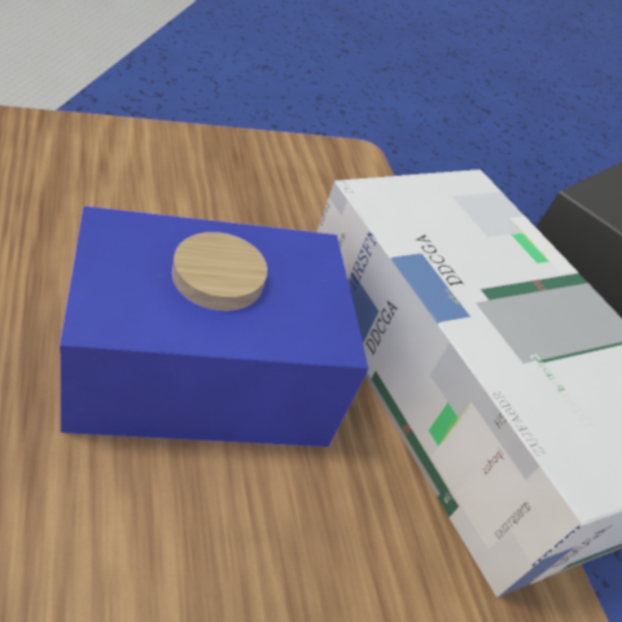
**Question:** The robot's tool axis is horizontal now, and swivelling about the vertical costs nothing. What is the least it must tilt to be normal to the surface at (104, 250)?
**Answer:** approximately 90 degrees

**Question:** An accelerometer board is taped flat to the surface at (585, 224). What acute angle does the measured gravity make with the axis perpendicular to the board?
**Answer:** approximately 90 degrees

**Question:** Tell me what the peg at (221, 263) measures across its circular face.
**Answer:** approximately 3.6 cm

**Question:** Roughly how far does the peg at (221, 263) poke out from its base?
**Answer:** approximately 0.7 cm

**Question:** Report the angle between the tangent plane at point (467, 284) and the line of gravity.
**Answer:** approximately 90 degrees

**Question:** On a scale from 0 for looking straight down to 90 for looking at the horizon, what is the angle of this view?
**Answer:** approximately 47 degrees

